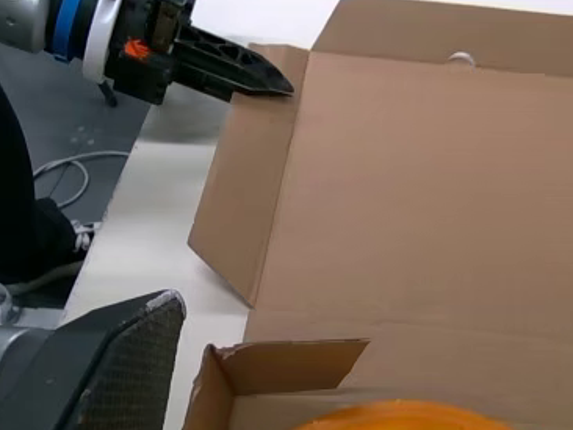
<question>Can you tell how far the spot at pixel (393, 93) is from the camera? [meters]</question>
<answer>Maybe 0.417 meters.</answer>
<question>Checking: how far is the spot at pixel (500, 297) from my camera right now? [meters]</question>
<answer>About 0.304 meters.</answer>
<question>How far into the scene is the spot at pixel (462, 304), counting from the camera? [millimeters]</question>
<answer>Looks like 302 millimeters.</answer>
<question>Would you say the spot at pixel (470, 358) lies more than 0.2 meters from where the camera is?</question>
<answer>yes</answer>
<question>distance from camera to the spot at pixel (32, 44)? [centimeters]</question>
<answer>About 34.7 centimeters.</answer>
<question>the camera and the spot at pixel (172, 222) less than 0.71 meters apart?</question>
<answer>yes</answer>
